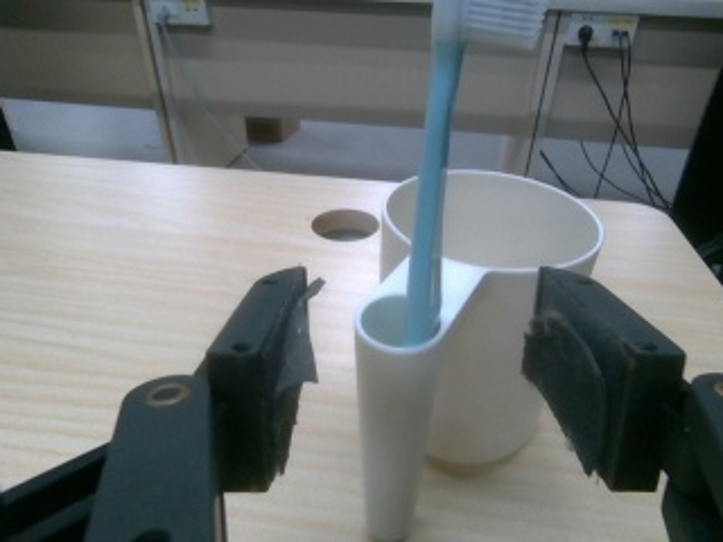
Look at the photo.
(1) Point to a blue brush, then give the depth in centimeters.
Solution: <434, 181>, 11.3 cm
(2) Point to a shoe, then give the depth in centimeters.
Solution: shoe not found
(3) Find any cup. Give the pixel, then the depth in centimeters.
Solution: <509, 294>, 14.1 cm
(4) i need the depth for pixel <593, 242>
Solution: around 16.2 cm
